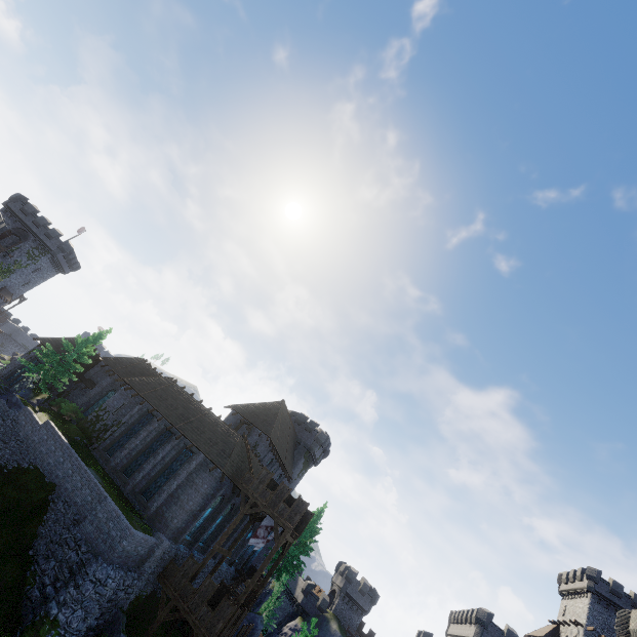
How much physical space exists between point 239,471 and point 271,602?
38.2 m

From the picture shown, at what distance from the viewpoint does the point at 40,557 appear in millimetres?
19776

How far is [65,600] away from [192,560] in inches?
341

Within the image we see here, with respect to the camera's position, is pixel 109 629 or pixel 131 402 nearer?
pixel 109 629

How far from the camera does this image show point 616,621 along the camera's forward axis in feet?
69.4

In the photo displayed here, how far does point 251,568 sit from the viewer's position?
132ft

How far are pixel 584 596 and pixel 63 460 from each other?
71.4 metres

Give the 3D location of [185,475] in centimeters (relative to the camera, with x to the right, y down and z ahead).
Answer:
(-1090, 1293, 2678)

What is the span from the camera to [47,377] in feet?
101

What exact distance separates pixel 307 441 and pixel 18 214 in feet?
198

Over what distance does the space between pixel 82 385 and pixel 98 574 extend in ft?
84.5

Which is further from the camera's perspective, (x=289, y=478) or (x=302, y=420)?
(x=302, y=420)

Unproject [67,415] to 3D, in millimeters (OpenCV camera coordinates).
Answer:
(-25491, 9975, 33184)

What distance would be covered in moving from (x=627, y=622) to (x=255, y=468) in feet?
98.4

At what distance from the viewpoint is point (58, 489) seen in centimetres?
2293

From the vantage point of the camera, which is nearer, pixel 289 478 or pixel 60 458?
pixel 60 458

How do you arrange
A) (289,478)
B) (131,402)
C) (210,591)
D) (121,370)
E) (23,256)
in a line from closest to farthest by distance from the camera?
(210,591) < (131,402) < (121,370) < (289,478) < (23,256)

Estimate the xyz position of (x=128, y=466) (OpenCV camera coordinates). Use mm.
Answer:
(-16399, 12855, 28275)

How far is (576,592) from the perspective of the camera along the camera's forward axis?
51.1 metres

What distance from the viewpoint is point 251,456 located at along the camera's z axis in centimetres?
3360

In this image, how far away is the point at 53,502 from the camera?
73.1ft

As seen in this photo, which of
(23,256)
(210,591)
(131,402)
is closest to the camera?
(210,591)

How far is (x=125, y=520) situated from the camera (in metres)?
21.2
